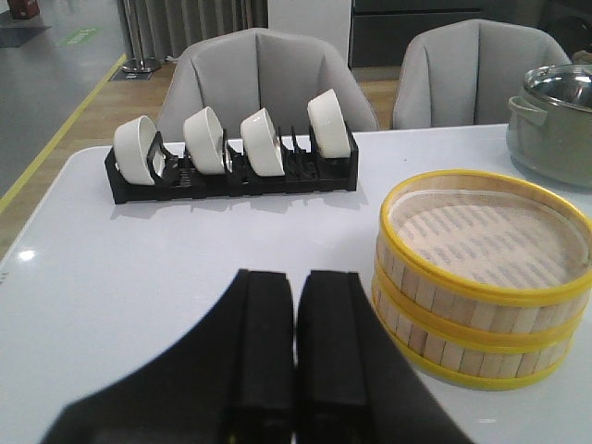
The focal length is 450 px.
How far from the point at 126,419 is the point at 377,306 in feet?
1.585

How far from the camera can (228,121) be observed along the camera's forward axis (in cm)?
106.0

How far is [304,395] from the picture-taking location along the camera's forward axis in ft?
0.248

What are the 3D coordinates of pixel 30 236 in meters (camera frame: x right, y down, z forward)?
(-0.395, 0.052, 0.677)

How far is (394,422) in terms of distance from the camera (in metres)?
0.068

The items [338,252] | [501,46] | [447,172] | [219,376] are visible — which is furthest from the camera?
[501,46]

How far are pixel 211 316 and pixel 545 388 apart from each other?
482mm

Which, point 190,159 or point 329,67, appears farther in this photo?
point 329,67

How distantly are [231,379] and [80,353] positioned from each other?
503 mm

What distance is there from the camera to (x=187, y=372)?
0.074 metres

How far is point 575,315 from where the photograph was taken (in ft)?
1.403

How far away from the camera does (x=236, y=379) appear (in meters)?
0.076

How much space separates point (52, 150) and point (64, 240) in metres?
2.451

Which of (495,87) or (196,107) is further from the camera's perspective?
(495,87)

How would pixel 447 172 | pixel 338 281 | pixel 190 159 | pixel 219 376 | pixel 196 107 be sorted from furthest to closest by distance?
1. pixel 196 107
2. pixel 190 159
3. pixel 447 172
4. pixel 338 281
5. pixel 219 376

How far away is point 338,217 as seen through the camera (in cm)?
71.5

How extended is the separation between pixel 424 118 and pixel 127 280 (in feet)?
2.616

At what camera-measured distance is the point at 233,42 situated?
104.0 cm

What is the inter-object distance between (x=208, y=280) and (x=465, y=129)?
673mm

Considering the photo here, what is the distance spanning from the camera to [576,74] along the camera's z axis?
0.835m

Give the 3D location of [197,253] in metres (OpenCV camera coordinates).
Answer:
(-0.140, 0.074, 0.642)

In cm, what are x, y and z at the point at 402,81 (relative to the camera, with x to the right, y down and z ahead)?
(25.9, -29.2, 111.3)

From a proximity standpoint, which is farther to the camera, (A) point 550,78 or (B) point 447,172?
(A) point 550,78
